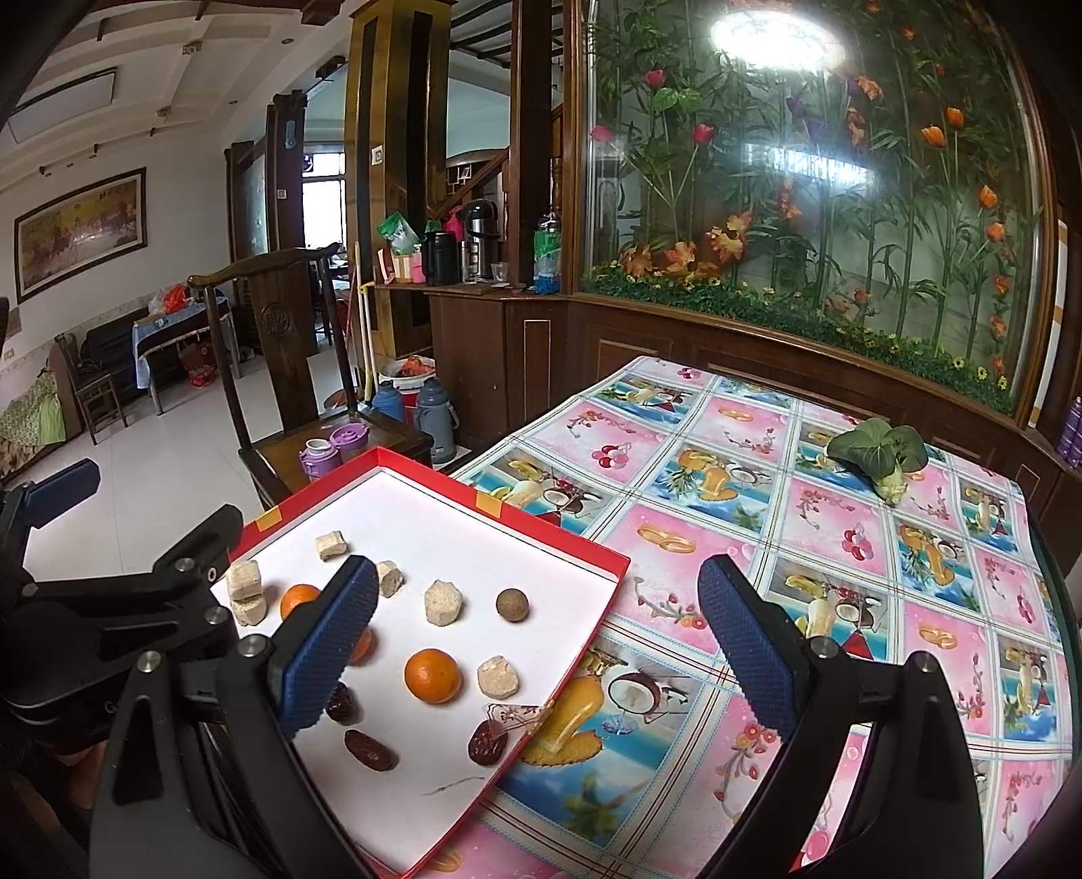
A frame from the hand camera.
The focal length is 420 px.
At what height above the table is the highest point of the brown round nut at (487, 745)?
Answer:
2.5cm.
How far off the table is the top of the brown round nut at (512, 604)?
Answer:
2.8cm.
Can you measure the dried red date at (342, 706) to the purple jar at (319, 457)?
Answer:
47.5cm.
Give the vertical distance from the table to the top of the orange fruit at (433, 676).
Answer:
3.7cm.
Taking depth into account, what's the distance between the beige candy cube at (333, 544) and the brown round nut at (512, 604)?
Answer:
14.3cm.
